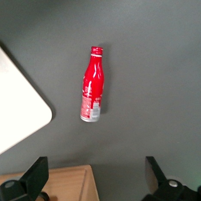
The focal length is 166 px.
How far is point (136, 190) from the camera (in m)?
0.55
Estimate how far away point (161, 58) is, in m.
0.41
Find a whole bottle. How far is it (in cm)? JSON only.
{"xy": [93, 85], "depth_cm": 39.3}
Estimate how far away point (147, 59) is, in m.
0.41
